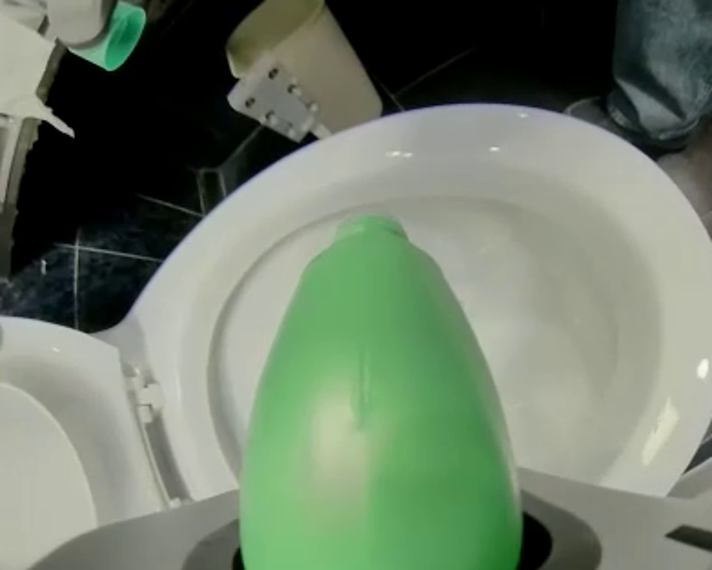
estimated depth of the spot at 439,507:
4.3cm
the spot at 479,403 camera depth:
5.6cm
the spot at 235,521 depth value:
5.8cm
